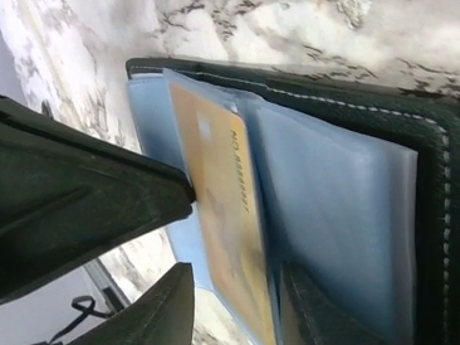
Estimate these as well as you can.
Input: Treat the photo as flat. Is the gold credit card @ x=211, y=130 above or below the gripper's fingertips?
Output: Above
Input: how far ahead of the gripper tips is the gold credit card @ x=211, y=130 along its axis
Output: Roughly 3.1 cm
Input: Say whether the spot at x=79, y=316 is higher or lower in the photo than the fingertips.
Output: Lower
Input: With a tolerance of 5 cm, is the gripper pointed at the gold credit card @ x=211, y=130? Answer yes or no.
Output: Yes
